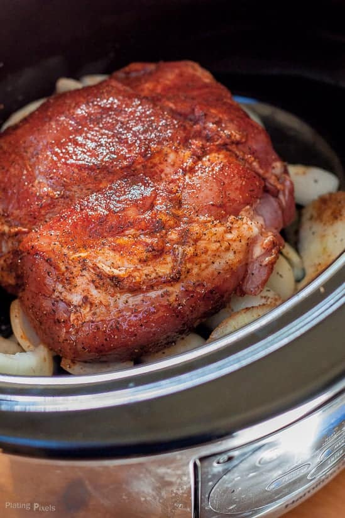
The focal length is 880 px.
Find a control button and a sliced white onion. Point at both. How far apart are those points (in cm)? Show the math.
Control button: pixel (288, 477), depth ≈ 43.8 cm
Sliced white onion: pixel (242, 305), depth ≈ 55.7 cm
Offset across the image ≈ 8.1 cm
Depth offset = 55.7 - 43.8 = 11.9 cm
Straight-line distance = sqrt(offset across the image^2 + depth offset^2) = sqrt(8.1^2 + 11.9^2) = 14.4 cm
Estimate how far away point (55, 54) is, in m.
0.66
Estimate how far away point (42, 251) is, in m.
0.50
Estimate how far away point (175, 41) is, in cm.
67.9
